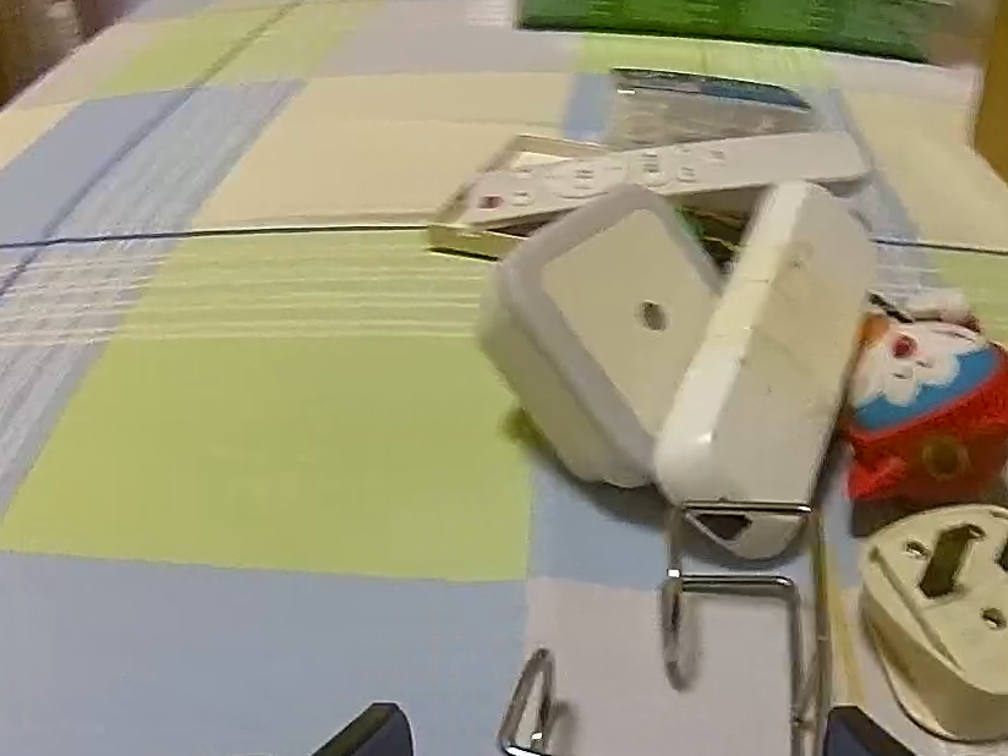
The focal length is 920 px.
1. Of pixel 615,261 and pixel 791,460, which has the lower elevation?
Pixel 791,460
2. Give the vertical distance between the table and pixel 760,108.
~34 mm
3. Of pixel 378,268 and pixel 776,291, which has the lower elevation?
Pixel 378,268
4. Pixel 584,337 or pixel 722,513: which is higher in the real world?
Pixel 584,337
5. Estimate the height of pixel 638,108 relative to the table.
~30 mm
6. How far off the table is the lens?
~160 mm
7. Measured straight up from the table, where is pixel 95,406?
~0 mm
